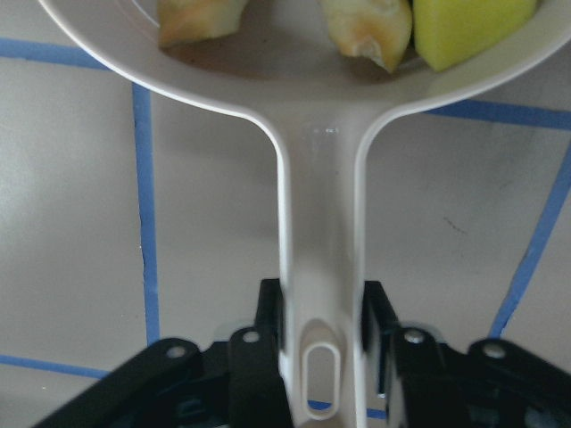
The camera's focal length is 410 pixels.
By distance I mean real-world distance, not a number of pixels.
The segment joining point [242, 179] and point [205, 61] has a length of 8cm.
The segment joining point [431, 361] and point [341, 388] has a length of 6cm.
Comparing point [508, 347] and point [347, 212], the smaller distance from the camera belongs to point [508, 347].
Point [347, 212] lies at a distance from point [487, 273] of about 15cm.
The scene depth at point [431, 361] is 10cm.
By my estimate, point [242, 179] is 24cm from the camera.
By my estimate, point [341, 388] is 15cm from the camera.
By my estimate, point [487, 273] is 25cm from the camera.
